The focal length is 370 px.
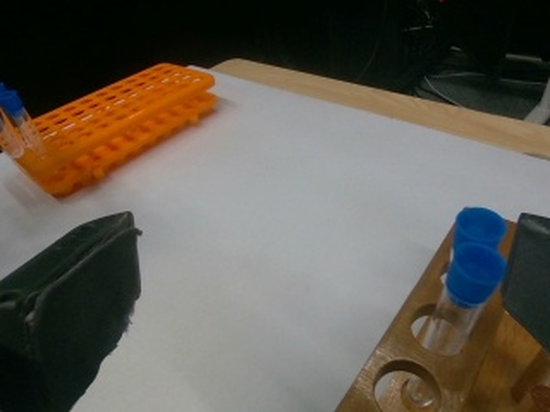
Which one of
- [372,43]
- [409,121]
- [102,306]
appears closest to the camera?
[102,306]

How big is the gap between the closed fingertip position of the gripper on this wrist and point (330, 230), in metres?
0.203

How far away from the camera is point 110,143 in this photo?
16.70 inches

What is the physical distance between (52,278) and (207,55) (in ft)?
4.837

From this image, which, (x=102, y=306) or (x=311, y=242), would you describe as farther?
(x=311, y=242)

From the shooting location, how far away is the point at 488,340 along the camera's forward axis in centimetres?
14.0

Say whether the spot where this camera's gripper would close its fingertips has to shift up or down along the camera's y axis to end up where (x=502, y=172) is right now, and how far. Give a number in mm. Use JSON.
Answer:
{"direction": "up", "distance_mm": 37}

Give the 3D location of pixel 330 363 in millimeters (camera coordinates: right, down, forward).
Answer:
(34, 96, 227)

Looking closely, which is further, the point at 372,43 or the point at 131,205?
the point at 372,43

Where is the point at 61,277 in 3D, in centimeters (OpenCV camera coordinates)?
(-3.5, 1.2, 6.2)

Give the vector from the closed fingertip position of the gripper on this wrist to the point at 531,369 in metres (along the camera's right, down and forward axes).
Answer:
(0.105, 0.068, 0.053)

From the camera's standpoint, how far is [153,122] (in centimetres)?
45.3

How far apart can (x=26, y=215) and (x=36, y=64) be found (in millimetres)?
649

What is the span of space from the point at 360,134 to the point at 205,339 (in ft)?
0.900

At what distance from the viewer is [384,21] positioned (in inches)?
55.59

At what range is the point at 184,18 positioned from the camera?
4.079ft

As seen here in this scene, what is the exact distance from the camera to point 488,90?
1674 millimetres

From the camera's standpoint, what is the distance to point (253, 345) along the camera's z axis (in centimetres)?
24.4

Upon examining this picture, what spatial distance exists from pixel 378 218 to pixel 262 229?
10.0 cm

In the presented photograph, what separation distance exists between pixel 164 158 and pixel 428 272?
1.130ft

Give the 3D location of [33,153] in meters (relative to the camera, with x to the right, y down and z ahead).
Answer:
(-0.247, -0.054, 0.384)

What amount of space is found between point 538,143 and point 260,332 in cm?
35.4

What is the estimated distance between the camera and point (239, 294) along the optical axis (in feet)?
0.905

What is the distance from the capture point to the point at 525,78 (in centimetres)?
170.3

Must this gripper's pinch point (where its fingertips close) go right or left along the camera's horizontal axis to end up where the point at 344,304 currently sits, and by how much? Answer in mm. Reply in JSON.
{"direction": "right", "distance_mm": 37}

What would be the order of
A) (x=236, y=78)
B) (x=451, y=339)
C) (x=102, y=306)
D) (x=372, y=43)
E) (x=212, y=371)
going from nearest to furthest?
(x=102, y=306) → (x=451, y=339) → (x=212, y=371) → (x=236, y=78) → (x=372, y=43)
